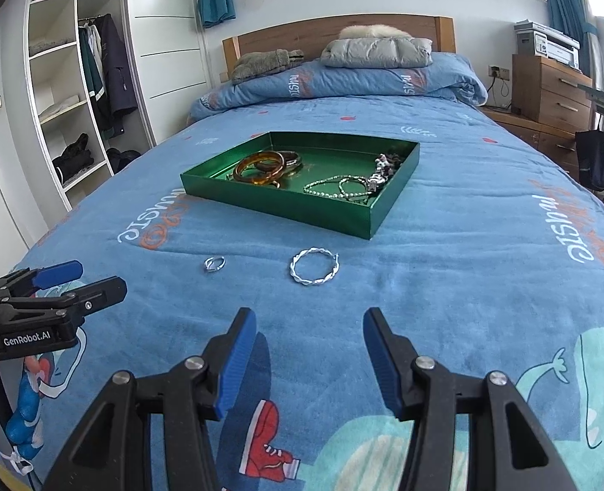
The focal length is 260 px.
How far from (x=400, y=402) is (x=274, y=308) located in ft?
0.428

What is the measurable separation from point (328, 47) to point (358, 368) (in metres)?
1.432

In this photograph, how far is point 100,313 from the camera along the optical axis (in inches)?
8.18

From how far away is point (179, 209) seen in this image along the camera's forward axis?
339 mm

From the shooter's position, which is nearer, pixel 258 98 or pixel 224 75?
pixel 258 98

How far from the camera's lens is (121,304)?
0.699 feet

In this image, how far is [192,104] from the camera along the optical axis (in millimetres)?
1248

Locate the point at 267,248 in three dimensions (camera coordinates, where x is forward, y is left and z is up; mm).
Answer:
(238, 31, -3)

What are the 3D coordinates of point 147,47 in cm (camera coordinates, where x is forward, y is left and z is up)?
(102.5, 95.9, 120.1)

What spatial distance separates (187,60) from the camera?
139.1 centimetres

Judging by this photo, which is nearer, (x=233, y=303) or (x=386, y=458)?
(x=386, y=458)

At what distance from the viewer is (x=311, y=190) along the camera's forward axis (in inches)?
12.52

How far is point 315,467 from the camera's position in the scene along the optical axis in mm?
99

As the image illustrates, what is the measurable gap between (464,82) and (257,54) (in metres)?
1.082

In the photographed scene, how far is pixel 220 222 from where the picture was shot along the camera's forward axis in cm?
29.3

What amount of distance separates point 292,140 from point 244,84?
99.1 centimetres

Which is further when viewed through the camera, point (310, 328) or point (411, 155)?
point (411, 155)

